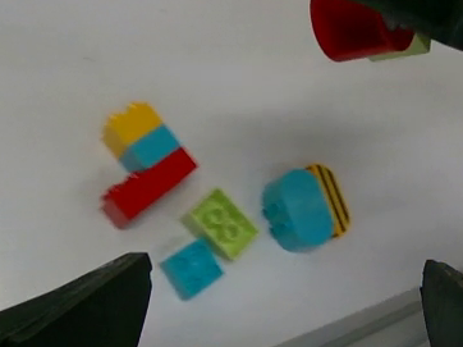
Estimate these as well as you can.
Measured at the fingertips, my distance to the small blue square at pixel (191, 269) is 20.9 cm.
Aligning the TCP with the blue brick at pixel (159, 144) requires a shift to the left.
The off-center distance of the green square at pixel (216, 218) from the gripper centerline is 5.8 cm to the left.
